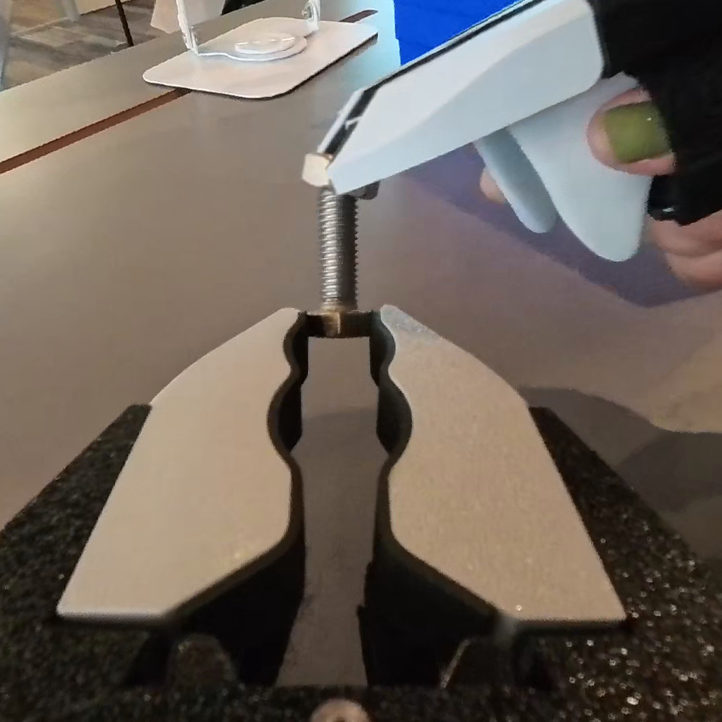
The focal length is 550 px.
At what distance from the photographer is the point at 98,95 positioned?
0.51 metres

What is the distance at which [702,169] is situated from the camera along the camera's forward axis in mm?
111

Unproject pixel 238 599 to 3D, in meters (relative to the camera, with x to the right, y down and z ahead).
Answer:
(-0.015, 0.029, 0.067)

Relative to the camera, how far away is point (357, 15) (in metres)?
0.66

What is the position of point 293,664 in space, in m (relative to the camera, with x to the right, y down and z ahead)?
(-0.020, 0.089, 0.162)

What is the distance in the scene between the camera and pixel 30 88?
527 mm

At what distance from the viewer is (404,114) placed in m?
0.11

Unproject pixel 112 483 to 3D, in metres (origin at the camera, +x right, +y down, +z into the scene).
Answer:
(-0.037, 0.018, 0.078)

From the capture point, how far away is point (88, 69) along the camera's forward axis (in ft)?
1.84

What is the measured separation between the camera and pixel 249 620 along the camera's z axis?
71 millimetres

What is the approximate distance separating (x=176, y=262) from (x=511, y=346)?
0.19m

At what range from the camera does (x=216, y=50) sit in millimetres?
564

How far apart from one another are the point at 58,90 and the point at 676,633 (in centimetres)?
63.6

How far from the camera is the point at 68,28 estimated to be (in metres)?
3.34
